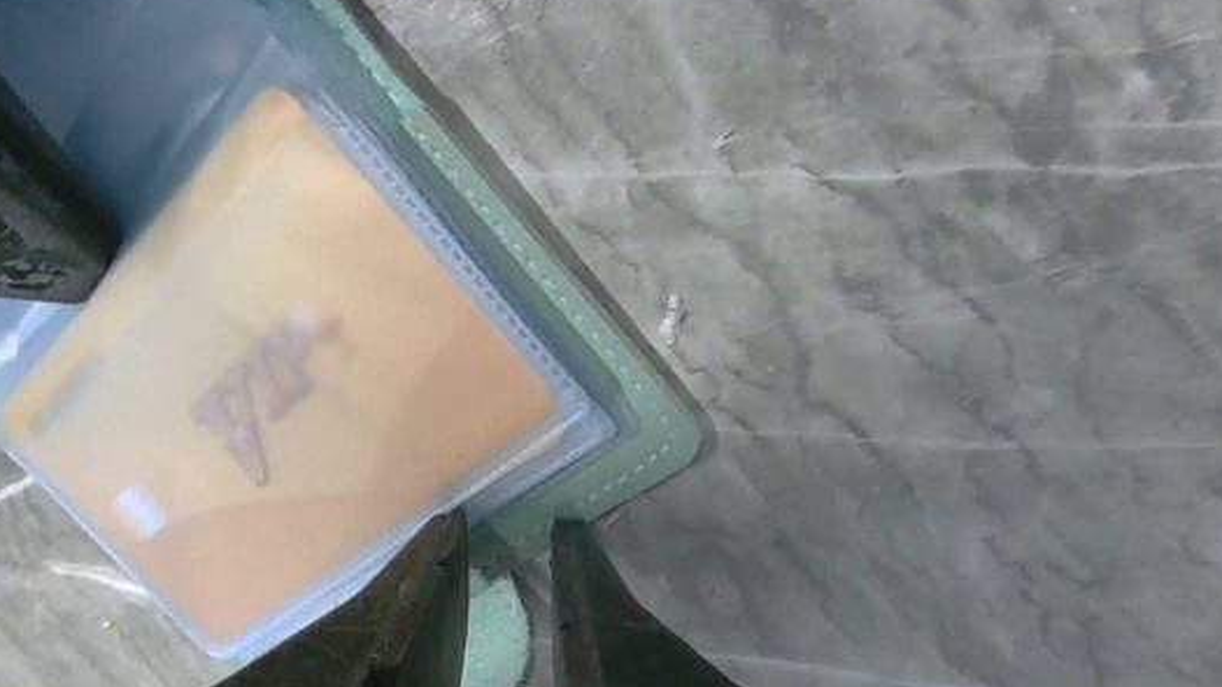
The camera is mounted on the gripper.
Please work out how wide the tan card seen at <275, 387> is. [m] 0.056 m
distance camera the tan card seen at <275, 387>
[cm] 14.9 cm
